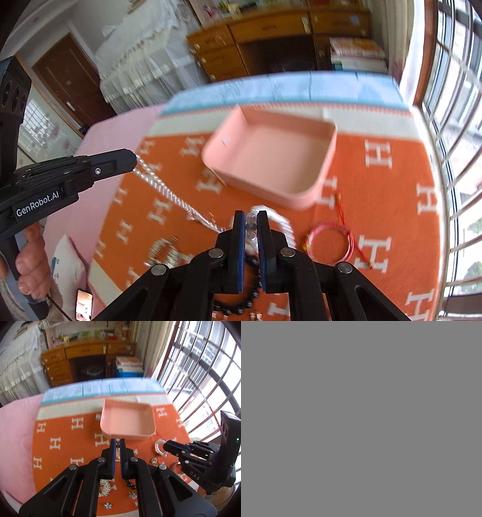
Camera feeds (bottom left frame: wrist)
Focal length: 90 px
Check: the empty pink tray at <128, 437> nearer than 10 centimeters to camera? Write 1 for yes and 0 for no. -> 0
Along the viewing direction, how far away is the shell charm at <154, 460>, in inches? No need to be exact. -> Approximately 10 inches.
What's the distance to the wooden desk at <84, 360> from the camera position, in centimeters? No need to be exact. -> The wooden desk at <84, 360> sits about 116 centimeters away.
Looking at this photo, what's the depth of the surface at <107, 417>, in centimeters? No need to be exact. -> Approximately 34 centimeters.
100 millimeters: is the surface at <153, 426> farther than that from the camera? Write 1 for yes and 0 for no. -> 1
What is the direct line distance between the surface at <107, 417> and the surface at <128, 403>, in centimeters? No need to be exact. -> roughly 9 centimeters
